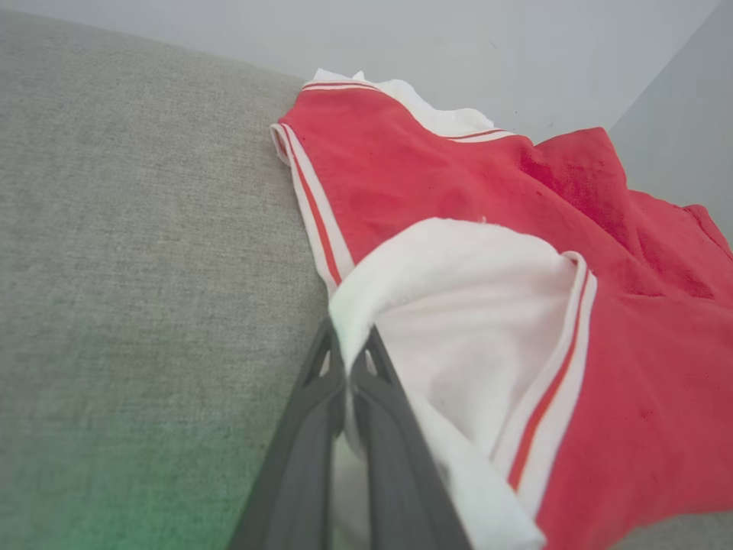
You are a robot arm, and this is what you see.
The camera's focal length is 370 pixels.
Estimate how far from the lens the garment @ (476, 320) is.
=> That's 12.4 centimetres.
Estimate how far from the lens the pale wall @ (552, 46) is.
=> That's 49.0 centimetres.
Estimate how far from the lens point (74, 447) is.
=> That's 8.4 centimetres.
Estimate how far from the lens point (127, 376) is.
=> That's 9.8 centimetres.
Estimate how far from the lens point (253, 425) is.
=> That's 10.1 centimetres.
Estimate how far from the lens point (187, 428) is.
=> That's 9.5 centimetres.
